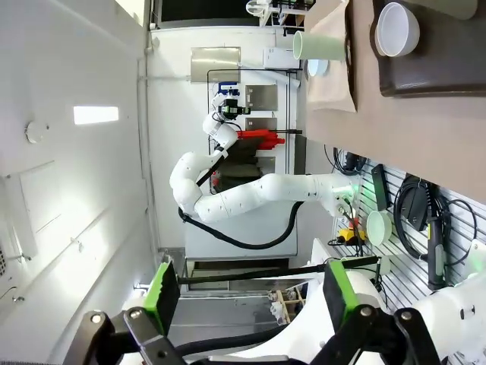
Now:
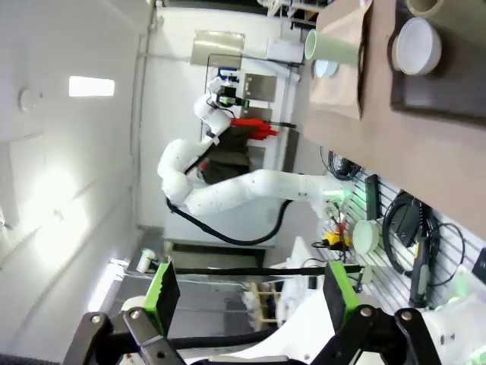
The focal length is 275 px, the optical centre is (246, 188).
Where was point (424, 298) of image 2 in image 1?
[443, 279]
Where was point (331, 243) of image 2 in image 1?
[346, 239]
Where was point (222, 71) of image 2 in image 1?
[222, 86]
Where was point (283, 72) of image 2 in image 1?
[282, 80]
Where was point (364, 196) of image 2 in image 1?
[373, 188]
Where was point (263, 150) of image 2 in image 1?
[273, 159]
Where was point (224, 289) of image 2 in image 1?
[251, 302]
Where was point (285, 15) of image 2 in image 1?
[277, 23]
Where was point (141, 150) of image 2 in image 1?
[152, 173]
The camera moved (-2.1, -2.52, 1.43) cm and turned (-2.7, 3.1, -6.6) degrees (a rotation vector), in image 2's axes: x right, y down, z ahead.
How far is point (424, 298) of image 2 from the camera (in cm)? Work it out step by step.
In image 1: (443, 279)
Lens distortion: too large to triangulate
Depth ≈ 53.8 cm
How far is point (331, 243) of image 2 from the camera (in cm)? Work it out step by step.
In image 1: (346, 239)
Lens distortion: too large to triangulate
Depth ≈ 99.0 cm
